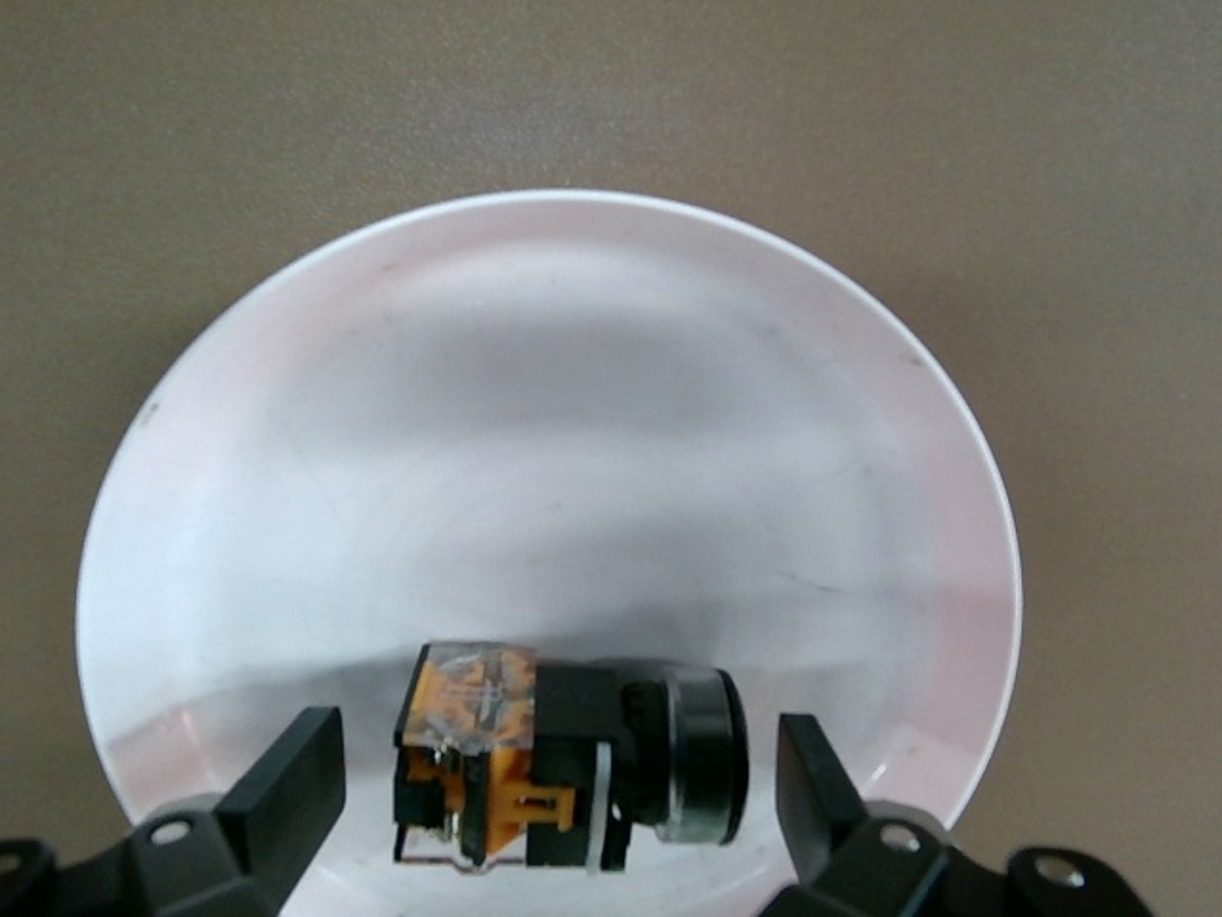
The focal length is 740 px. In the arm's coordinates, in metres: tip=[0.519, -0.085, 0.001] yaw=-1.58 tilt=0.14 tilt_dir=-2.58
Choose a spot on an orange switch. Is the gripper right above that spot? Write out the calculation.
Orange switch: pixel (554, 761)
Where the gripper would land: (567, 730)
Error right in the picture ≈ -0.003 m
Error up in the picture ≈ 0.012 m (measured parallel to the ground, though from here the point appears below the landing spot)
Picture right, in the arm's axes = (cos(yaw), sin(yaw)) = (cos(-1.58), sin(-1.58)) = (-0.009, -1.000)
Picture up, in the arm's axes = (-sin(yaw), cos(yaw)) = (1.000, -0.009)
Move = error right × picture right + error up × picture up = -0.003 × (-0.009, -1.000) + 0.012 × (1.000, -0.009) = (0.012, 0.003) m
New position = tip + move = (0.519, -0.085) + (0.012, 0.003) = (0.531, -0.082) m
Distance to move = √(0.012² + 0.003²) = 0.012 m
Lined up (within 0.02 m)? 0.012 < 0.02, so yes
